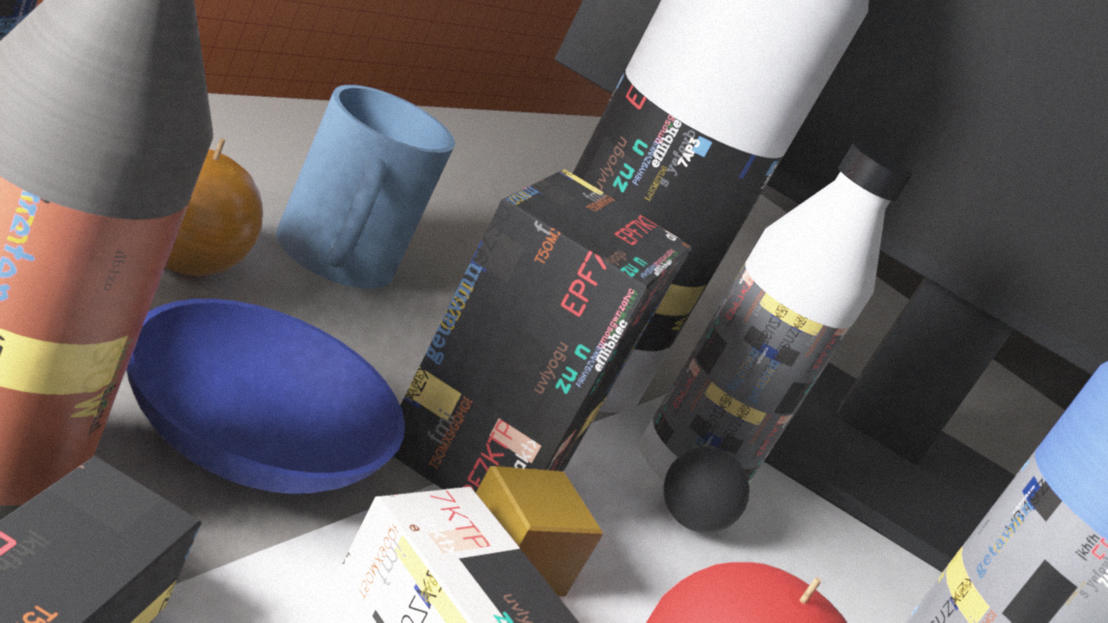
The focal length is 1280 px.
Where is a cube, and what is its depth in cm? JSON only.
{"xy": [543, 520], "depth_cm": 48.2}
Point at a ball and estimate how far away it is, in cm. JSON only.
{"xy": [706, 490], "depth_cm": 57.5}
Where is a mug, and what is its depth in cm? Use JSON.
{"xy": [370, 172], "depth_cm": 60.0}
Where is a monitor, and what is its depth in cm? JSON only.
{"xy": [959, 222], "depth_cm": 70.3}
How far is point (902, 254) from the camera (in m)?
0.718
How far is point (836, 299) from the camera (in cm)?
57.7
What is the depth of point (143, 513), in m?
0.384
